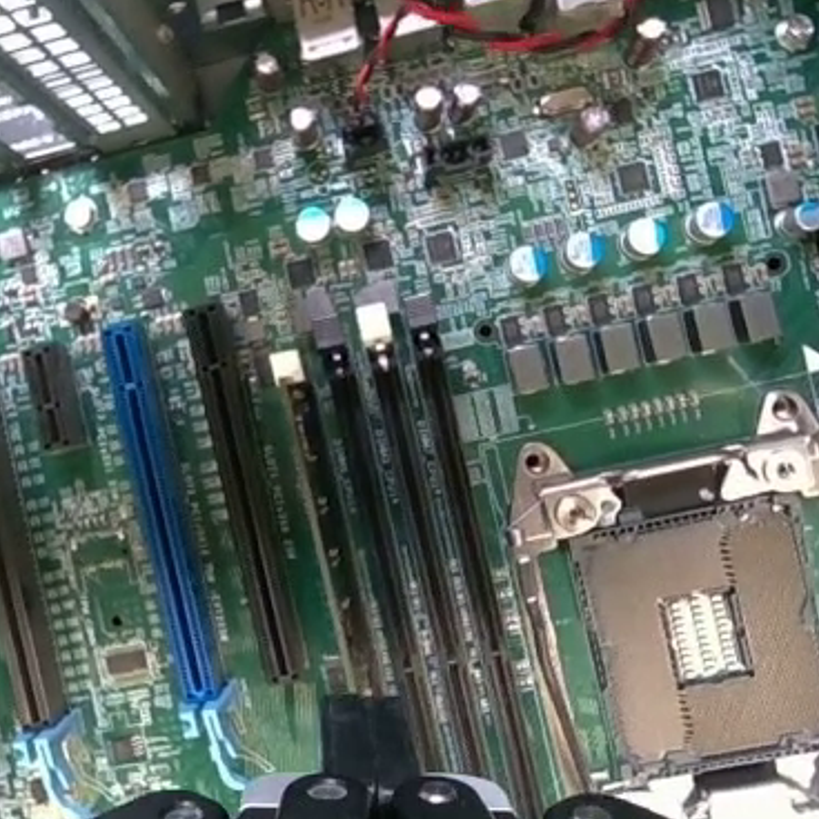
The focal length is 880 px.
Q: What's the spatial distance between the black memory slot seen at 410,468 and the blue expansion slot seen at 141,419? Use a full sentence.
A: The segment joining the black memory slot seen at 410,468 and the blue expansion slot seen at 141,419 has a length of 6.4 cm.
